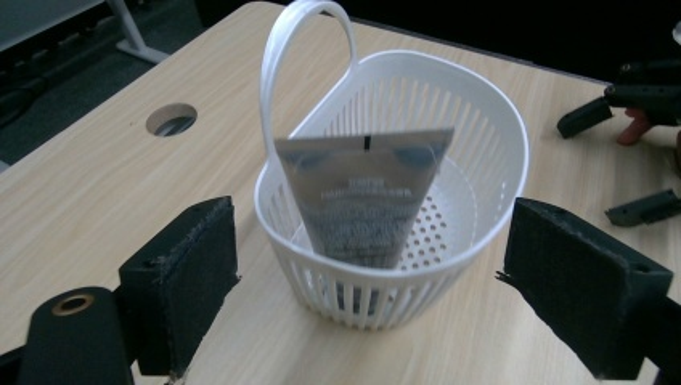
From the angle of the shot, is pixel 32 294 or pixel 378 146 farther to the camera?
pixel 32 294

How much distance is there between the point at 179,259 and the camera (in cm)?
6.8

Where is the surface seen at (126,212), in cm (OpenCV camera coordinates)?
(-17.1, 1.6, 27.7)

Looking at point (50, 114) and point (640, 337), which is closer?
point (640, 337)

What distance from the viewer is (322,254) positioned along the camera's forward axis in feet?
0.540

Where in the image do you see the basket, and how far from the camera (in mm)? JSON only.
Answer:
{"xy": [503, 127], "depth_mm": 201}

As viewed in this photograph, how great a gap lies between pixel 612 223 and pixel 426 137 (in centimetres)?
23.1

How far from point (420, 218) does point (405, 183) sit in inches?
5.58

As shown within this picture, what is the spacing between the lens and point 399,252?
166 mm

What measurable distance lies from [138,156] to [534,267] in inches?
12.93

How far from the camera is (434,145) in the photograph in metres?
0.121

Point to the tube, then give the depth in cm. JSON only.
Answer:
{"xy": [362, 193], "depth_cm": 13.6}

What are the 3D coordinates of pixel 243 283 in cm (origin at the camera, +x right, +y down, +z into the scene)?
(-6.7, 6.2, 24.0)

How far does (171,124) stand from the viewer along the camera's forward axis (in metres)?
0.376

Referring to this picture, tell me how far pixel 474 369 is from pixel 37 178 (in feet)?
1.225

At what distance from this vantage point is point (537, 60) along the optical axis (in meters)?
1.249

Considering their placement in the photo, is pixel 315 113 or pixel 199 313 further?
pixel 315 113

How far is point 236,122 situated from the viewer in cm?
33.9

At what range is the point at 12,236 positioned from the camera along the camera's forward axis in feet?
0.867
